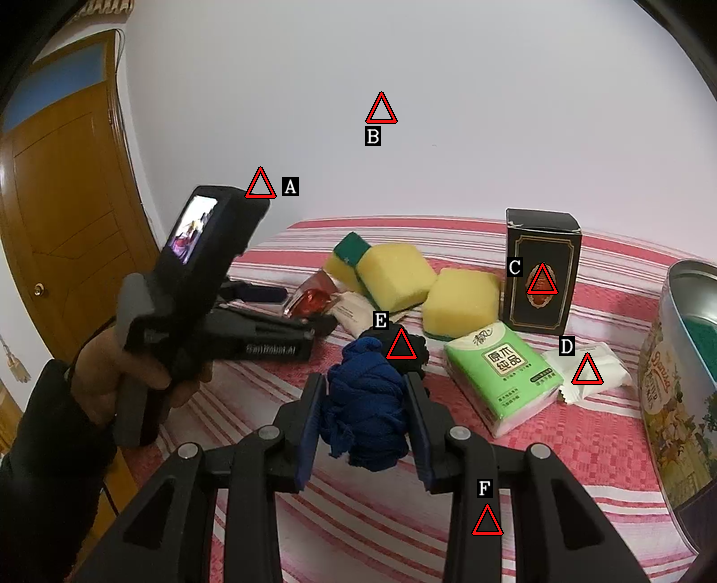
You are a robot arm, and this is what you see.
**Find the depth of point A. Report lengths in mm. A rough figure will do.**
700 mm

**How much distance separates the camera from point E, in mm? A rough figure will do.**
181 mm

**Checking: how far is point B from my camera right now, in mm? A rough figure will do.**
430 mm

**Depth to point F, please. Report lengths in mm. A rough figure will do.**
44 mm

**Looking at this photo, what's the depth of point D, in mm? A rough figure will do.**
140 mm

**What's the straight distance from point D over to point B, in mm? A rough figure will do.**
526 mm

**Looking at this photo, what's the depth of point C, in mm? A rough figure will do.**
179 mm

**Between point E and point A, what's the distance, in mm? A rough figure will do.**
720 mm

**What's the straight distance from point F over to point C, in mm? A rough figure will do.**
187 mm

